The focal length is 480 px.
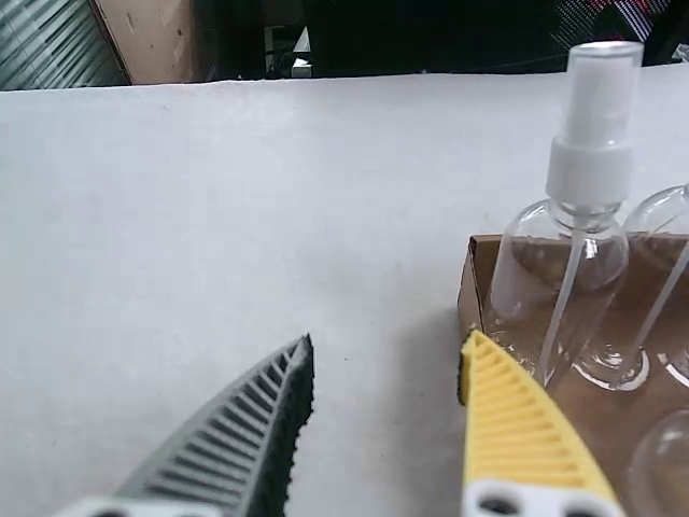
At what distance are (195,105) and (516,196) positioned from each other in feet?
0.884

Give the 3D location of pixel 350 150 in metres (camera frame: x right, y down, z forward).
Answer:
(0.004, -0.082, 0.361)

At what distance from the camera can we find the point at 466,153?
0.355 meters

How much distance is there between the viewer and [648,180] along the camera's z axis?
0.333 metres

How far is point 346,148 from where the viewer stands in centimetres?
36.3

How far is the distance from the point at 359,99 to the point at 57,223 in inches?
9.63

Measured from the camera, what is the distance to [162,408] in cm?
22.9

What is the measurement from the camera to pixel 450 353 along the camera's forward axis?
9.62 inches

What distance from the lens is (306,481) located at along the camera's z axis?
0.205 meters

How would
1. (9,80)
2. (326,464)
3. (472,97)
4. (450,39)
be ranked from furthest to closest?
(9,80) → (450,39) → (472,97) → (326,464)

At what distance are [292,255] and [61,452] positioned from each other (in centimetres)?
14.9

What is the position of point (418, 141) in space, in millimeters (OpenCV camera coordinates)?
(55, -89, 366)

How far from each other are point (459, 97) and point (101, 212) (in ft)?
0.947

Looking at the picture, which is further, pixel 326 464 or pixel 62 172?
pixel 62 172

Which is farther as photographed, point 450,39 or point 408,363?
point 450,39

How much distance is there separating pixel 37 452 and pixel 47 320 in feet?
0.249

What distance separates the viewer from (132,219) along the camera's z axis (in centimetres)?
31.7

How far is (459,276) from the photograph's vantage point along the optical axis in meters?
0.279

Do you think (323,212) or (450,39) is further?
(450,39)

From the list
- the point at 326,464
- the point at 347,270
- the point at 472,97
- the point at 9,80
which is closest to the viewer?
the point at 326,464

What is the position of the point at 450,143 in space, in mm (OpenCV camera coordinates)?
(79, -87, 363)

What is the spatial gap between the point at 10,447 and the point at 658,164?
0.421 m

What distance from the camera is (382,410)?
225 mm
